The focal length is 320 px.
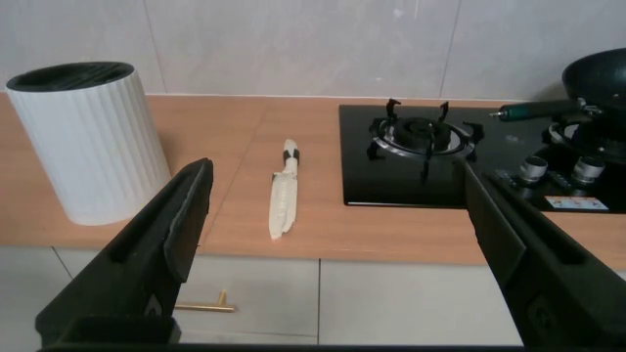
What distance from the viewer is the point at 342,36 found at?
840mm

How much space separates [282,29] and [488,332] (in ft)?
2.75

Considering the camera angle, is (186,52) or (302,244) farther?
(186,52)

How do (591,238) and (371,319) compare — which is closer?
(591,238)

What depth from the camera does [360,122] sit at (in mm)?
733

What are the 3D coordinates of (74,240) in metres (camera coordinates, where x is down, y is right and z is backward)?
(0.093, -0.331, -0.440)

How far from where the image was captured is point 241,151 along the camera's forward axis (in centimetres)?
62.8

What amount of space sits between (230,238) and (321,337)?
335 mm

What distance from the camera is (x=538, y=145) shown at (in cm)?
65.9

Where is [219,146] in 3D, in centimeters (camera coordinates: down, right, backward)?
(-5.7, -18.6, -64.6)

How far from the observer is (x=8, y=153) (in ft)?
2.06

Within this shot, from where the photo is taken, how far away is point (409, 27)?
0.82 metres

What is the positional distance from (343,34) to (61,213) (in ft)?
2.39

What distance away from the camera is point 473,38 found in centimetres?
82.6

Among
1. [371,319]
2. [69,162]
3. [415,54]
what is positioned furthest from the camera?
[415,54]

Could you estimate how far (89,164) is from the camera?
1.365 feet

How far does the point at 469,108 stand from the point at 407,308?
1.804 ft

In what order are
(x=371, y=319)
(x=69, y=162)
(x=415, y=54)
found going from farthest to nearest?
(x=415, y=54), (x=371, y=319), (x=69, y=162)

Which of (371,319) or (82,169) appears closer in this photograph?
(82,169)

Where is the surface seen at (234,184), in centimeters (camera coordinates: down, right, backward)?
(1.7, -13.1, -53.9)

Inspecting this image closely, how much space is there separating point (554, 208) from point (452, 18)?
546 millimetres

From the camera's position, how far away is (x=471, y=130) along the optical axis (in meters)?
0.70

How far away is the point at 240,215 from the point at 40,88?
11.44 inches
